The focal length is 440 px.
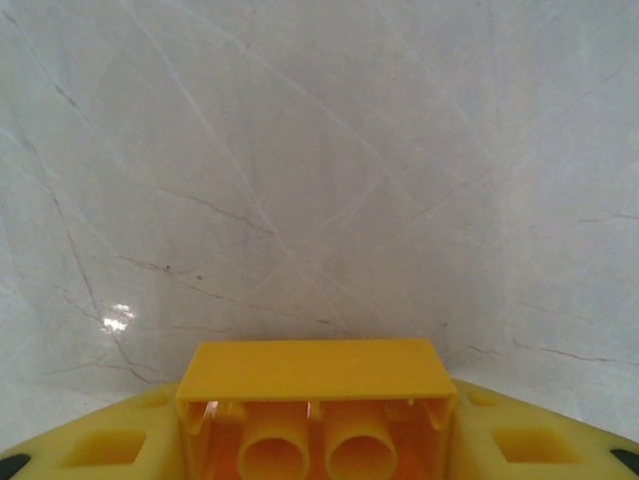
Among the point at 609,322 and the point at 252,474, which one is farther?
the point at 609,322

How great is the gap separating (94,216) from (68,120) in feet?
0.063

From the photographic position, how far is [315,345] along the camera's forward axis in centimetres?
8.9

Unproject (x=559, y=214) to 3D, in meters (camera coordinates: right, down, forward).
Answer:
(0.052, -0.006, 0.094)

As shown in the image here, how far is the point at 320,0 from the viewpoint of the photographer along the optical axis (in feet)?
0.265

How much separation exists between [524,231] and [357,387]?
5.0 centimetres

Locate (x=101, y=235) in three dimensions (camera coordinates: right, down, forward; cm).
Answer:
(-4.5, -0.1, 8.9)

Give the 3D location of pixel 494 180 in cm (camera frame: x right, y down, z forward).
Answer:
(3.7, -1.2, 9.1)

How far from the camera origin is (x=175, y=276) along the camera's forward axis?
0.304ft

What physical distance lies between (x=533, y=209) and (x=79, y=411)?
11.2 cm

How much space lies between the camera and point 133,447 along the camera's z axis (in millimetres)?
69

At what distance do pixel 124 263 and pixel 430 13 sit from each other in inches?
3.10

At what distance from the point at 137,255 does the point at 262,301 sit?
2.8 cm

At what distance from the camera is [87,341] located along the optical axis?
0.095m

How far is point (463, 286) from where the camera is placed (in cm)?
9.7

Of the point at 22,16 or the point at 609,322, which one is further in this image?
the point at 609,322

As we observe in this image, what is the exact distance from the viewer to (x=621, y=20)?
8.5 centimetres

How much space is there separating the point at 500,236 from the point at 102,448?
86 millimetres

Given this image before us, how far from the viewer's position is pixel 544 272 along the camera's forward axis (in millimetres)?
97

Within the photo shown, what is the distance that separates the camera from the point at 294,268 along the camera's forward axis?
9.4 centimetres
